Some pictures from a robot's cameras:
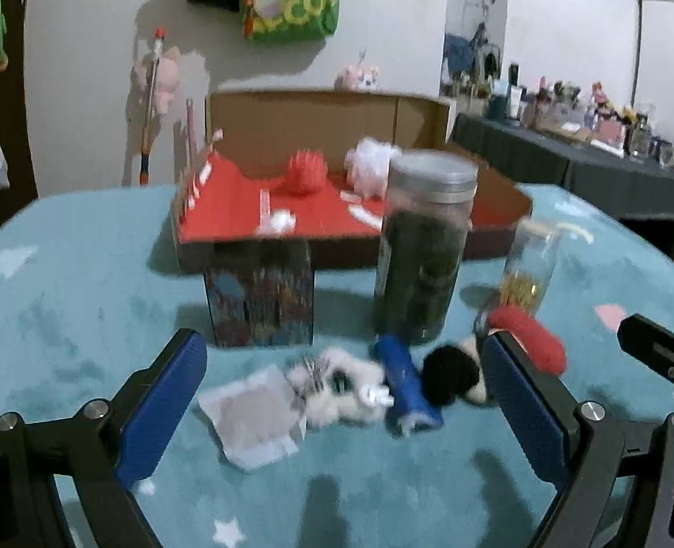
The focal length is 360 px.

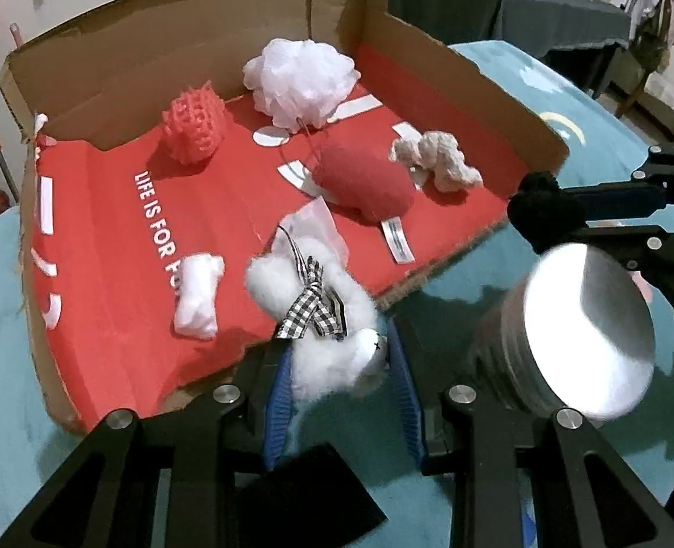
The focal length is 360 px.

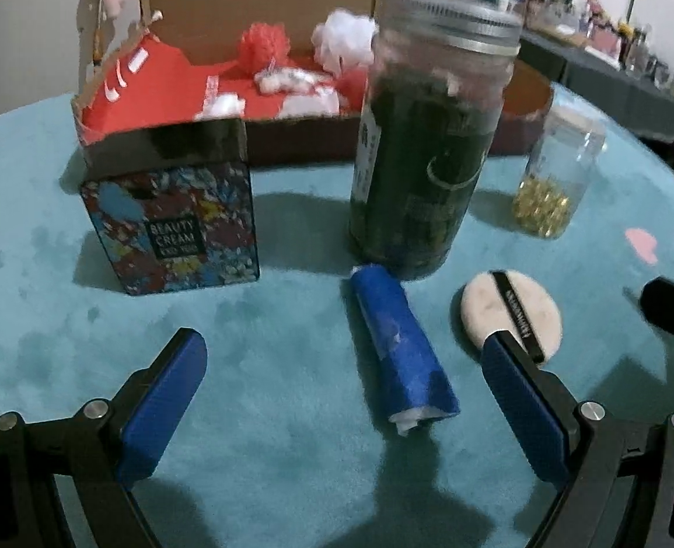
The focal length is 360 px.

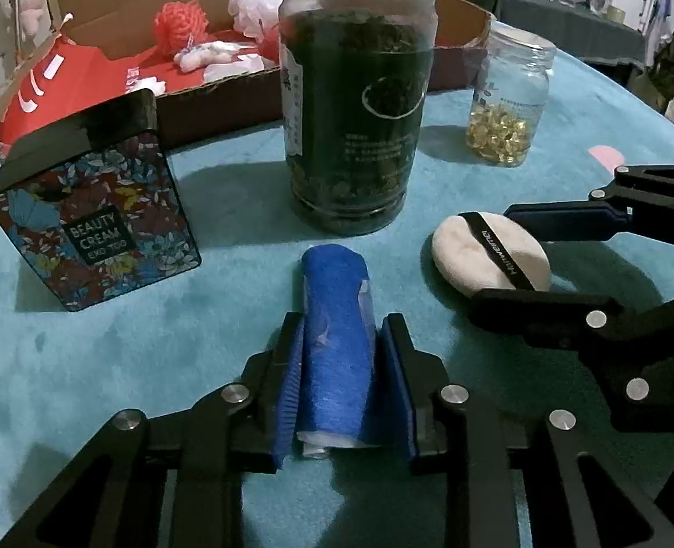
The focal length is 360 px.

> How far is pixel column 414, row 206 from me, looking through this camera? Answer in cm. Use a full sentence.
Looking through the camera, pixel column 414, row 206 is about 16.9cm away.
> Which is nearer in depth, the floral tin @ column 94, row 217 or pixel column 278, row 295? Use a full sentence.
Comparing how far the floral tin @ column 94, row 217 and pixel column 278, row 295 are from the camera, the nearer is the floral tin @ column 94, row 217.
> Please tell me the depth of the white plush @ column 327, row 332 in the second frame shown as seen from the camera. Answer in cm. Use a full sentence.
In camera coordinates, the white plush @ column 327, row 332 in the second frame shown has a depth of 10.6cm.
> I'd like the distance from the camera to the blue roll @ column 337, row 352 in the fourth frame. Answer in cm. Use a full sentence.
The blue roll @ column 337, row 352 in the fourth frame appears at a camera distance of 10.6cm.
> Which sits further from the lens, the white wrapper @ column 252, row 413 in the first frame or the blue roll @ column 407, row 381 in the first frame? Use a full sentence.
Of the blue roll @ column 407, row 381 in the first frame and the white wrapper @ column 252, row 413 in the first frame, the one sitting further away is the blue roll.
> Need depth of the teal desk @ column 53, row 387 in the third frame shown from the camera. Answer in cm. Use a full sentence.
The teal desk @ column 53, row 387 in the third frame shown has a depth from the camera of 11.5cm.
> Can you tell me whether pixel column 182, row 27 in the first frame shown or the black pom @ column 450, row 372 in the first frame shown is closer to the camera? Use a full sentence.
Of pixel column 182, row 27 in the first frame shown and the black pom @ column 450, row 372 in the first frame shown, the camera is closer to the black pom @ column 450, row 372 in the first frame shown.
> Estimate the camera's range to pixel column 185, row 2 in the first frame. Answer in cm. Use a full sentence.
The camera is separated from pixel column 185, row 2 in the first frame by 91.6cm.
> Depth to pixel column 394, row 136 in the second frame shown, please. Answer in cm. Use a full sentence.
Seen from the camera, pixel column 394, row 136 in the second frame shown lies at a depth of 30.5cm.
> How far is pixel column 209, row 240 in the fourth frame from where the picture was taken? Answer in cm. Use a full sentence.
Pixel column 209, row 240 in the fourth frame has a depth from the camera of 15.2cm.
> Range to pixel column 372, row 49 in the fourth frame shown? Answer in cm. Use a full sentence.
Looking through the camera, pixel column 372, row 49 in the fourth frame shown is about 9.3cm away.
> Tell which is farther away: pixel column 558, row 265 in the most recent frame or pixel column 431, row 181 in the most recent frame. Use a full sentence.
Looking at pixel column 558, row 265 in the most recent frame and pixel column 431, row 181 in the most recent frame, the one further back is pixel column 431, row 181 in the most recent frame.
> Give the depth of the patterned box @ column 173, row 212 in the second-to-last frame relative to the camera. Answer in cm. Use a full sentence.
The patterned box @ column 173, row 212 in the second-to-last frame lies at roughly 12.7cm from the camera.
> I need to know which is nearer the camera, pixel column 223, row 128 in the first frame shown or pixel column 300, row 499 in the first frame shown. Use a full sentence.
Between pixel column 300, row 499 in the first frame shown and pixel column 223, row 128 in the first frame shown, the nearer to the camera turns out to be pixel column 300, row 499 in the first frame shown.
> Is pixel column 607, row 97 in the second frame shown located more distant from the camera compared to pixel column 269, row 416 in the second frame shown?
Yes
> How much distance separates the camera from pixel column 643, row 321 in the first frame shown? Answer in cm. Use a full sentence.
The distance from the camera to pixel column 643, row 321 in the first frame shown is 11.5cm.
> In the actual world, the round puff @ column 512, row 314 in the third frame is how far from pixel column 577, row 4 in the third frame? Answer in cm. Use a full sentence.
A straight line from the round puff @ column 512, row 314 in the third frame to pixel column 577, row 4 in the third frame would be 174.5cm long.
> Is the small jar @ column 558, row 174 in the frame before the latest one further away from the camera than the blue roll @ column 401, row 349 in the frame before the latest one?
Yes
